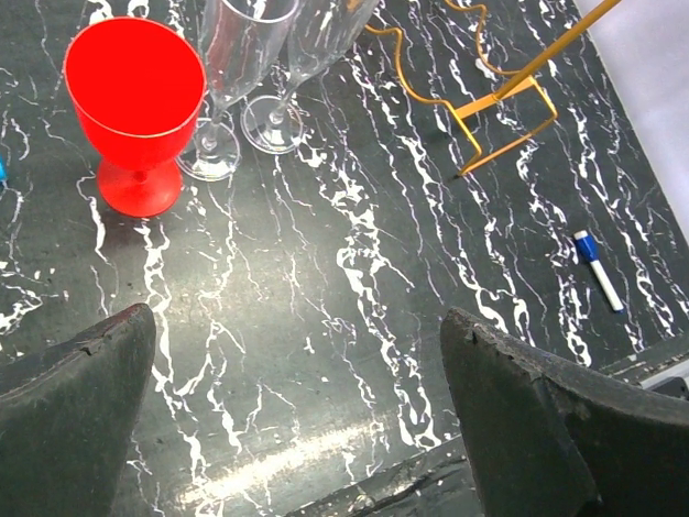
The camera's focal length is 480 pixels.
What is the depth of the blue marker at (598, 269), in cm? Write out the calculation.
True span ≈ 11.3 cm
Edge pixels: (579, 231), (620, 313)
Apparent span = √((620 − 579)² + (313 − 231)²) = 92 px
Depth = focal length × true span ÷ apparent span = 480 × 11.3 ÷ 92 = 59.0 cm
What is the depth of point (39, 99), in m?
0.433
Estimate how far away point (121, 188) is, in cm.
43.1
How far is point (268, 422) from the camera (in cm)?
42.3
